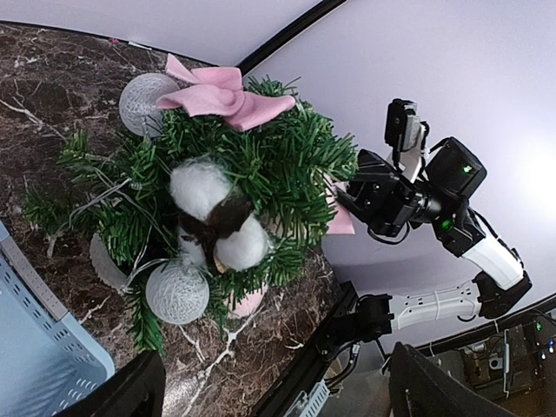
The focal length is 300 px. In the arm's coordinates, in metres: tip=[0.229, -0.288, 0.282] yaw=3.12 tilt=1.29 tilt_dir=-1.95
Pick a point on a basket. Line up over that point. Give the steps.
Basket: pixel (53, 364)
Where the gripper would land: (83, 376)
Error right in the image ≈ -0.025 m
Error up in the image ≈ 0.004 m
Image right, in the arm's axes = (cos(yaw), sin(yaw)) = (cos(3.12), sin(3.12)) = (-1.000, 0.022)
Image up, in the arm's axes = (-sin(yaw), cos(yaw)) = (-0.022, -1.000)
Move = error right × image right + error up × image up = -0.025 × (-1.000, 0.022) + 0.004 × (-0.022, -1.000) = (0.025, -0.005) m
New position = tip + move = (0.229, -0.288) + (0.025, -0.005) = (0.254, -0.293) m
Distance to move = √(0.025² + (-0.005)²) = 0.025 m
Lined up already (within 0.02 m)? 0.025 ≥ 0.02, so no
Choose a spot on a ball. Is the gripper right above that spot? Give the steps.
Ball: pixel (140, 115)
Where the gripper would land: (83, 376)
Error right in the image ≈ -0.065 m (measured in the arm's xy plane; from this camera angle, the point appears right of the landing spot)
Error up in the image ≈ 0.153 m
Image right, in the arm's axes = (cos(yaw), sin(yaw)) = (cos(3.12), sin(3.12)) = (-1.000, 0.022)
Image up, in the arm's axes = (-sin(yaw), cos(yaw)) = (-0.022, -1.000)
Move = error right × image right + error up × image up = -0.065 × (-1.000, 0.022) + 0.153 × (-0.022, -1.000) = (0.062, -0.154) m
New position = tip + move = (0.229, -0.288) + (0.062, -0.154) = (0.291, -0.442) m
Distance to move = √(0.062² + (-0.154)²) = 0.166 m
Lined up (within 0.02 m)? 0.166 ≥ 0.02, so no
